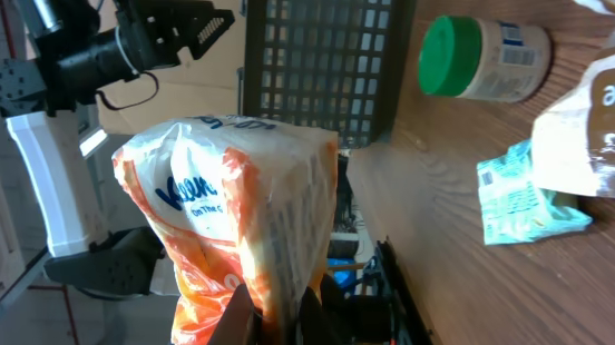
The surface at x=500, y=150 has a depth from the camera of 35.5 centimetres.
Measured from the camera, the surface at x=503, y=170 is 31.3 centimetres away.
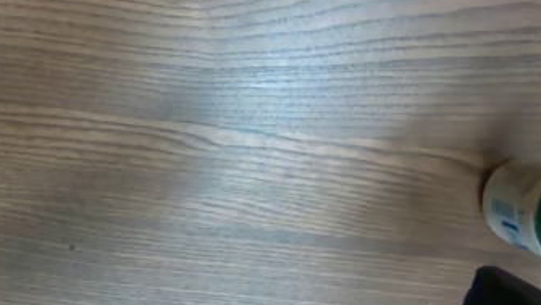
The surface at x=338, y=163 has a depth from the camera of 39.5 centimetres.
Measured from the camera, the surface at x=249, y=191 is 38.4 centimetres away.
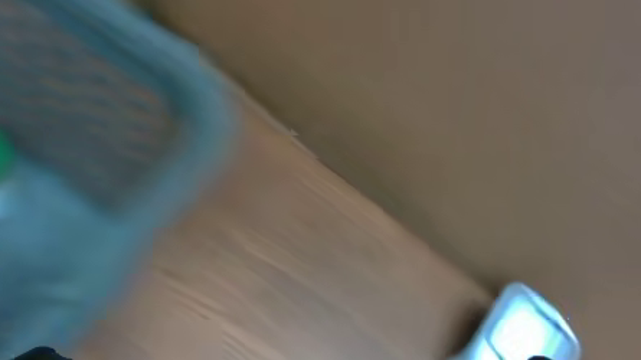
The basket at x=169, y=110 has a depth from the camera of 30.7 centimetres.
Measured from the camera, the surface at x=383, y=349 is 55.4 centimetres away.
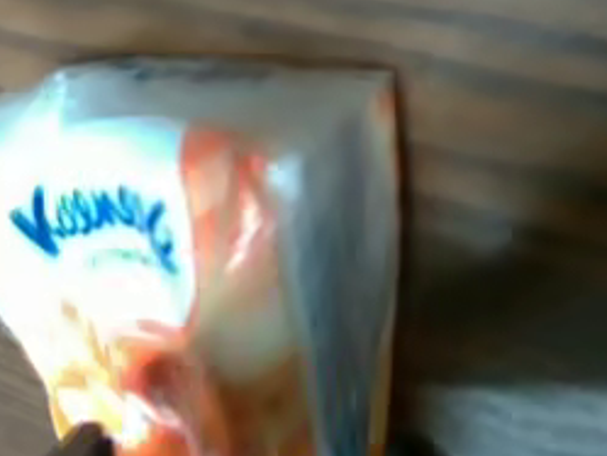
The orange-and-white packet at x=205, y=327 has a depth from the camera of 7.9 centimetres.
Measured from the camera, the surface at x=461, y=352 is 10.2 centimetres away.
